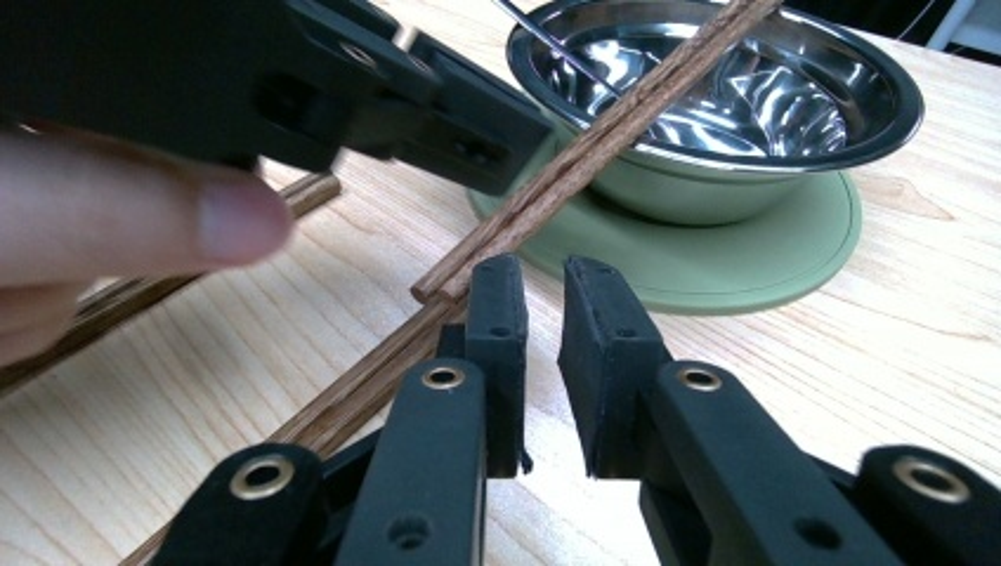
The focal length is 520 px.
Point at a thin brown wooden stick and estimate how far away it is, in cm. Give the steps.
Pixel: (626, 119)
Opposite edges: (583, 133), (609, 161)
Size in pixels = sqrt((609 - 583)^2 + (161 - 133)^2) = 38 px
Real size ≈ 1.0 cm
Distance = focal length * real size / size in pixels = 520 * 1.0 / 38 = 13.7 cm
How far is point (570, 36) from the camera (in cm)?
21.4
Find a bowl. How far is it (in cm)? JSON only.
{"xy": [803, 107], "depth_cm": 19.9}
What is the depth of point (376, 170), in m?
0.22
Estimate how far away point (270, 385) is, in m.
0.15
